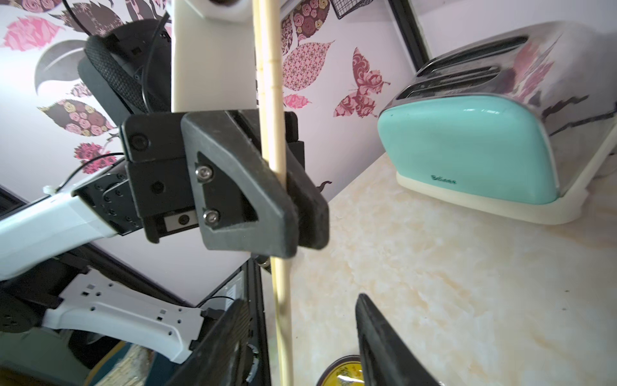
- planar end effector move to the toaster at (498,132): right 23 cm, up 3 cm
- the toaster at (498,132) forward separation from the fingertips along the approach axis: 19 cm
